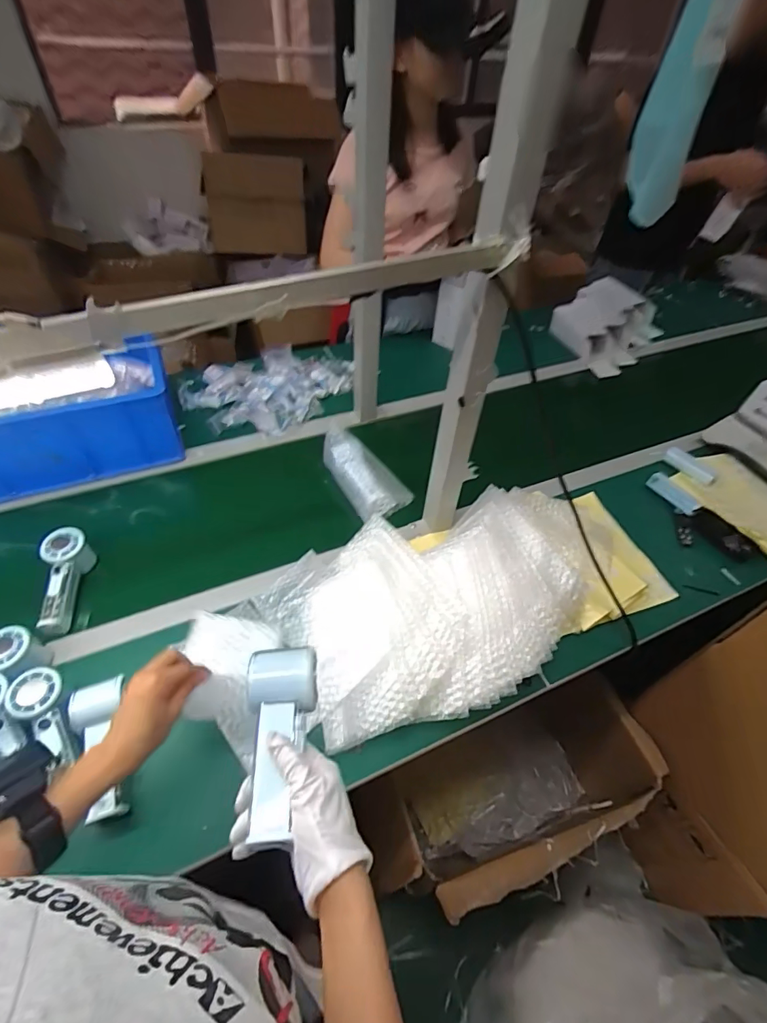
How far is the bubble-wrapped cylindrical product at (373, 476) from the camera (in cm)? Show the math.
Opposite edges: (331, 429), (392, 514)
True size ≈ 19.8 cm
Size in the image = sqrt((392 - 331)^2 + (514 - 429)^2) = 105 px
Focal length ≈ 460 px
Distance = focal length * true size / size in the image = 460 * 19.8 / 105 = 86.7 cm
